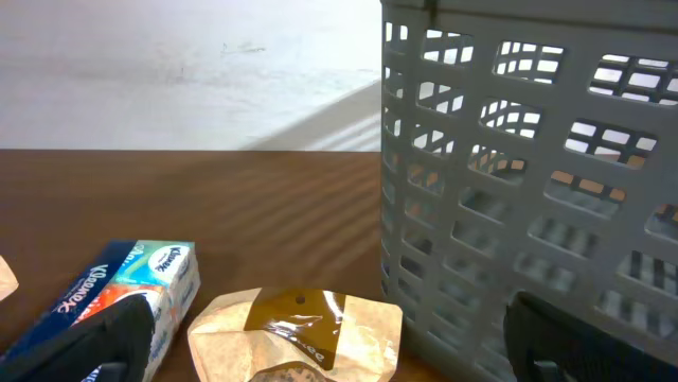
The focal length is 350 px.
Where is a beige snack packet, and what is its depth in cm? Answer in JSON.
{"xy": [271, 333], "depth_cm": 23.0}
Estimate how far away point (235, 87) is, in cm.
55.8
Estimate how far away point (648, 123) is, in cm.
11.0
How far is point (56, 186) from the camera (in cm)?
46.6
